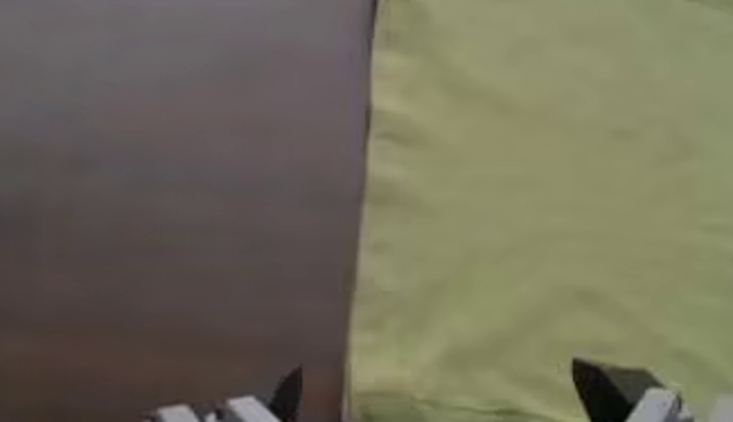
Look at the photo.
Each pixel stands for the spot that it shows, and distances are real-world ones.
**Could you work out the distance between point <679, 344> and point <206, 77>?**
25.6cm

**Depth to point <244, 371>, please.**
25.2cm

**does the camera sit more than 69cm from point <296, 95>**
no

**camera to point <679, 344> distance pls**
28.7cm

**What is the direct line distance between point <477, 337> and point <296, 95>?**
16.8cm

